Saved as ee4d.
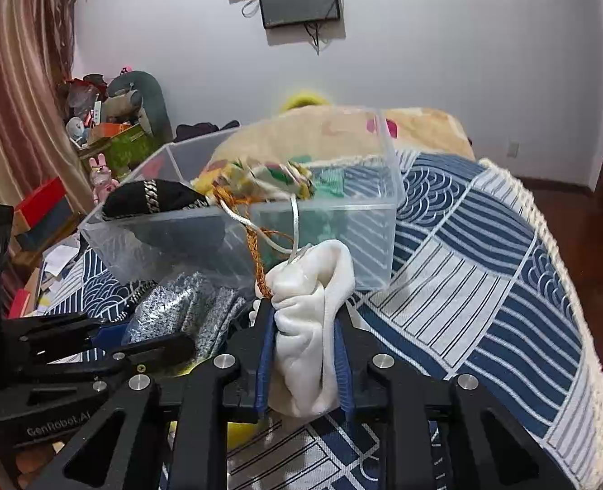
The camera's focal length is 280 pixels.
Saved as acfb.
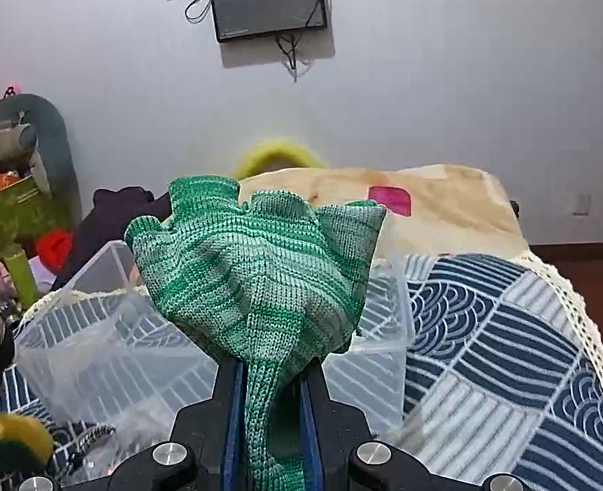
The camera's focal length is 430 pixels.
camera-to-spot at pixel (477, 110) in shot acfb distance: 1.466m
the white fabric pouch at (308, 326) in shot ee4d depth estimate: 0.103m
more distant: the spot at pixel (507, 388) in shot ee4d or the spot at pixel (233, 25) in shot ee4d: the spot at pixel (233, 25) in shot ee4d
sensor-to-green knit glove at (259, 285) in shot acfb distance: 0.110m
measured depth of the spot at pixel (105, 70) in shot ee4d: 1.328m
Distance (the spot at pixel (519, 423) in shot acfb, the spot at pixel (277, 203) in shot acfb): 0.189m
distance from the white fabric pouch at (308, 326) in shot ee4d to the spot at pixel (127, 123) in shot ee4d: 1.834m
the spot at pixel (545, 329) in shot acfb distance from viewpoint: 0.258m
